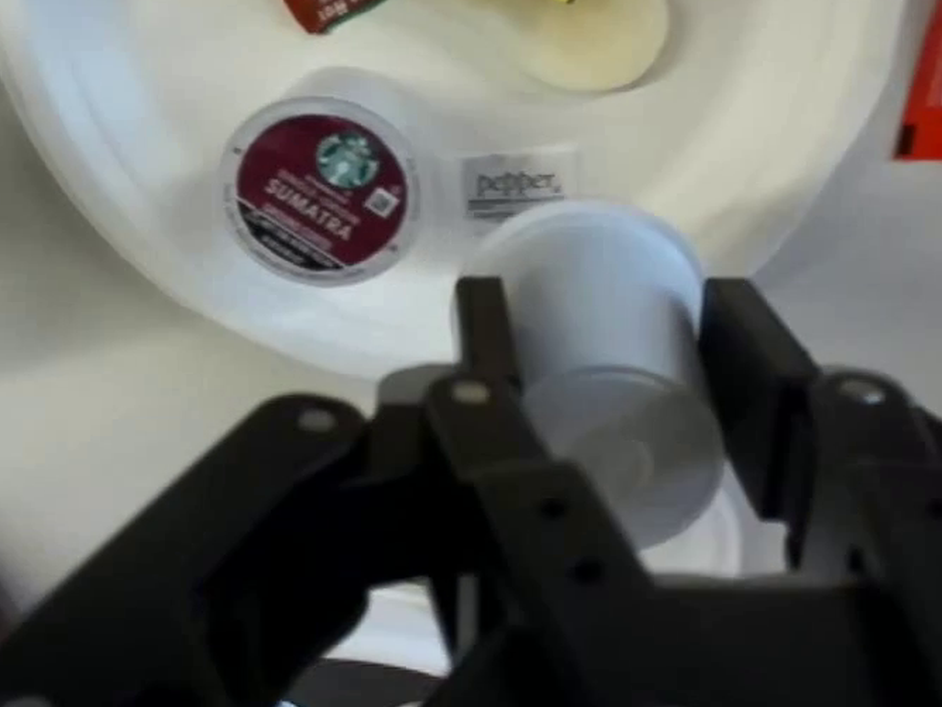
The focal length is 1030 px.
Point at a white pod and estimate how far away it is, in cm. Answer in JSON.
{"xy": [608, 371], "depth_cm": 14.9}
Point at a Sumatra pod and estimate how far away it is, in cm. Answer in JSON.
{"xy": [320, 192], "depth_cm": 24.6}
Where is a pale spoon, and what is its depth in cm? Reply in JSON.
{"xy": [608, 33], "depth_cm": 26.2}
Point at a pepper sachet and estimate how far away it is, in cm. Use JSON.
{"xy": [519, 178], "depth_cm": 29.0}
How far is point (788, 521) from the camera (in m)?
0.14
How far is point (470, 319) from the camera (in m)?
0.15
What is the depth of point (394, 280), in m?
0.30
